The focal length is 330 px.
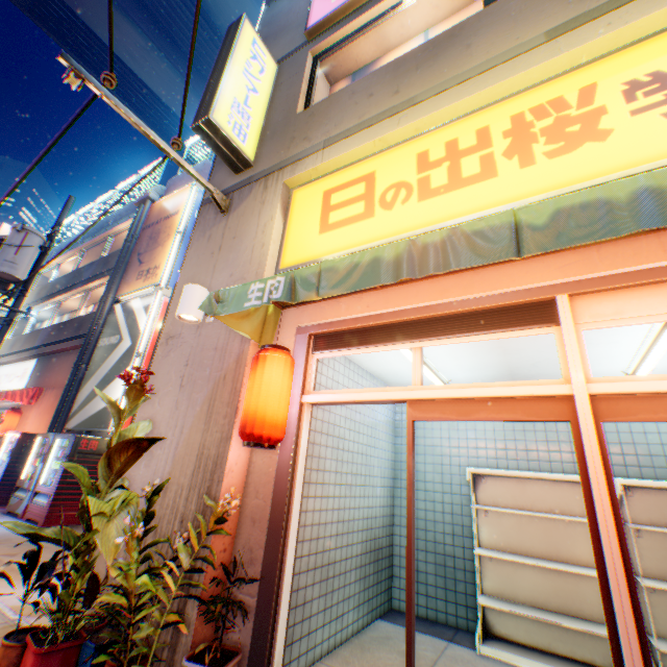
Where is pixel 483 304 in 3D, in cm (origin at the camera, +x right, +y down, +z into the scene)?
(125, -24, 279)

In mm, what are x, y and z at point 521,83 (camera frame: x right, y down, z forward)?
(1824, -2421, 3234)

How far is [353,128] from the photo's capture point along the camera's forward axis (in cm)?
421

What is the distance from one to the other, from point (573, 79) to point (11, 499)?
14.0 m

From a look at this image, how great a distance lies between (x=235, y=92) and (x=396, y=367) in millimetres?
4795

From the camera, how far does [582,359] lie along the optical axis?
2348 millimetres

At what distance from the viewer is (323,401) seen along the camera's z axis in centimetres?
329

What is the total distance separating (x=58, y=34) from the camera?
21500 mm

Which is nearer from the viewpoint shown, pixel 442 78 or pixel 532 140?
pixel 532 140

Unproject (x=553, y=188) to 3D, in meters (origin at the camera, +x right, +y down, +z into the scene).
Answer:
(1.78, -1.17, 2.69)

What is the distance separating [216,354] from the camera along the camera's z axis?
3910 millimetres

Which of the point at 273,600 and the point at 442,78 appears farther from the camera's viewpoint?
the point at 442,78

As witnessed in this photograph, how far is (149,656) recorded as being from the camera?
264cm

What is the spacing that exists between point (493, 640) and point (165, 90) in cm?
3009

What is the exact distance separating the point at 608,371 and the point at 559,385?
2.78m

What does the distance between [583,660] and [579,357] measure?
384 cm

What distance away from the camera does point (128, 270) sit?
12477 mm

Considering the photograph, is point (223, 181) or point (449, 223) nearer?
point (449, 223)

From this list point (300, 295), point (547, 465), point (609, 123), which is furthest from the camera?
point (547, 465)

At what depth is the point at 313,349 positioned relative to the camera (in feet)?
11.9

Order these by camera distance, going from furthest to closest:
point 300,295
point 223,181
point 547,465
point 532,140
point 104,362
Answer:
point 104,362, point 223,181, point 547,465, point 532,140, point 300,295

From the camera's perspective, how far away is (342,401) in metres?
3.21

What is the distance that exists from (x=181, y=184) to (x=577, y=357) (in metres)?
15.1
